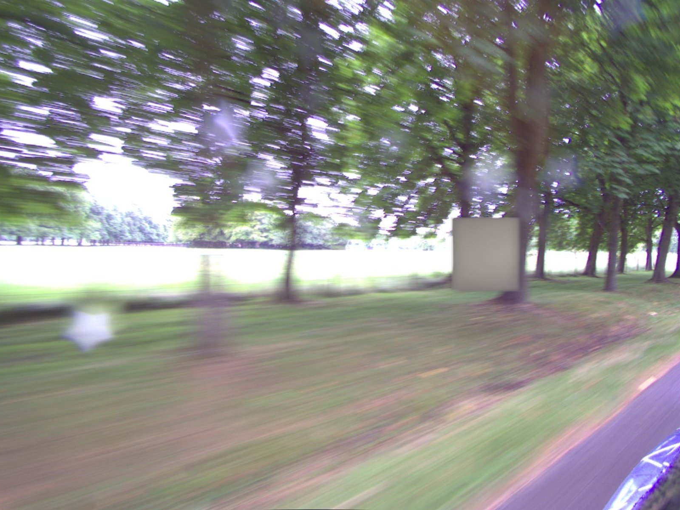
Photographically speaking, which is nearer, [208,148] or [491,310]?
[208,148]

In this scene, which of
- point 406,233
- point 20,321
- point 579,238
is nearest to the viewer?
point 20,321

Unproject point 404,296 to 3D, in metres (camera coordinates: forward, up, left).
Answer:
(14.55, -1.36, -2.18)

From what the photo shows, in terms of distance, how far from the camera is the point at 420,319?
9.69 metres

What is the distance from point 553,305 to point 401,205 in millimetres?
8375

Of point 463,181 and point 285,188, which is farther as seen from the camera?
point 463,181

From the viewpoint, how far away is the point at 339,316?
388 inches

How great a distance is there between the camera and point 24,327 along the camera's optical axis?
25.6ft

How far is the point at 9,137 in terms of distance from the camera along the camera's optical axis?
910 centimetres

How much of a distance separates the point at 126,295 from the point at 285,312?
383 cm

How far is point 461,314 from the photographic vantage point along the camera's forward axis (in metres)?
10.5

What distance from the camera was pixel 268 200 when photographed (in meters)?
14.2

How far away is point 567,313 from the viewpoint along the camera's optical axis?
12.0 metres

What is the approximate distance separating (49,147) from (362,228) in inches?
398

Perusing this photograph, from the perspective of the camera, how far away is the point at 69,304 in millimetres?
9015

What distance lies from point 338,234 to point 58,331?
31.5ft

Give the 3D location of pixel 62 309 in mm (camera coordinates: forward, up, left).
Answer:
(8897, -1135, 6050)

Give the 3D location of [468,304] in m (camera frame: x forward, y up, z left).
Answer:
(12.23, -1.36, -3.63)

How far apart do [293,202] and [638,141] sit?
13462 millimetres

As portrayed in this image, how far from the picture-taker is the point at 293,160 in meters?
12.5

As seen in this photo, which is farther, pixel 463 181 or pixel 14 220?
pixel 463 181

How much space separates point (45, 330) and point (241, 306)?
4383 millimetres

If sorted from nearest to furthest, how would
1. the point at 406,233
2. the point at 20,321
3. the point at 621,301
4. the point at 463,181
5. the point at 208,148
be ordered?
the point at 208,148
the point at 20,321
the point at 621,301
the point at 463,181
the point at 406,233
